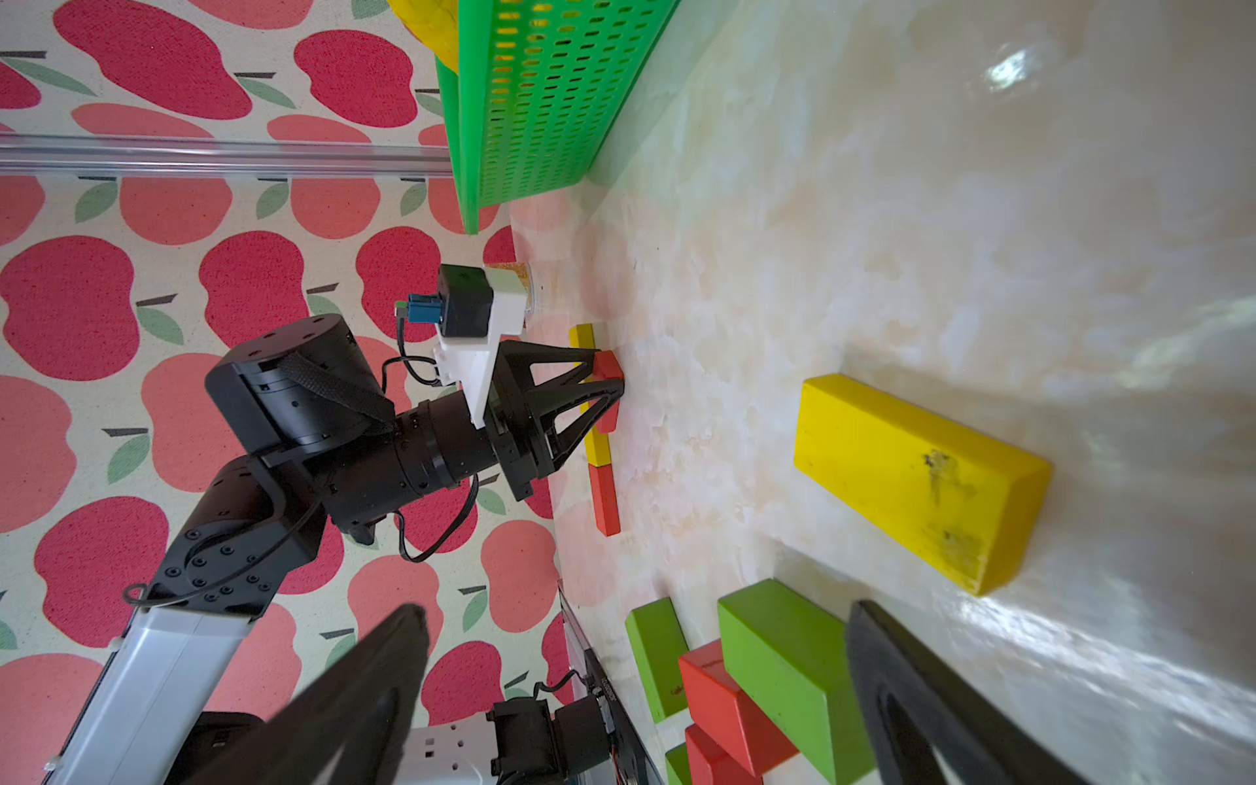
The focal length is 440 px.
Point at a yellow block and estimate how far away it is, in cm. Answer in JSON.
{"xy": [948, 488], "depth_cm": 10.3}
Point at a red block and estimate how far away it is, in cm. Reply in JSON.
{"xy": [726, 712], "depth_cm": 19.0}
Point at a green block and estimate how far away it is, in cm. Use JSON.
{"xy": [782, 639], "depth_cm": 15.6}
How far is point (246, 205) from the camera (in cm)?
70.5
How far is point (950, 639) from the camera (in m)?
0.12
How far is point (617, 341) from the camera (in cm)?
33.8
